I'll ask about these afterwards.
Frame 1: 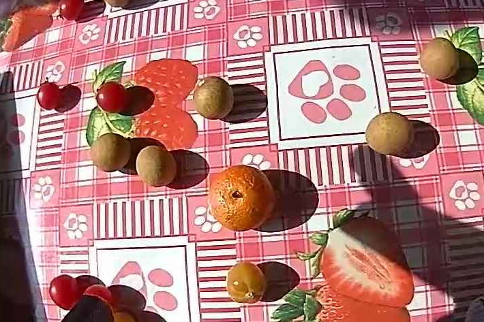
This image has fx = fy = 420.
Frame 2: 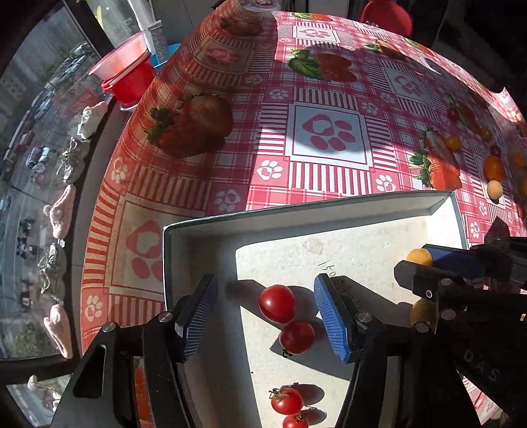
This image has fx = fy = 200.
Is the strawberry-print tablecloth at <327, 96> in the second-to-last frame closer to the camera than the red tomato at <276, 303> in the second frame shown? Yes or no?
No.
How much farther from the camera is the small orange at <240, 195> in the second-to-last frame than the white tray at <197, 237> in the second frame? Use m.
0.093
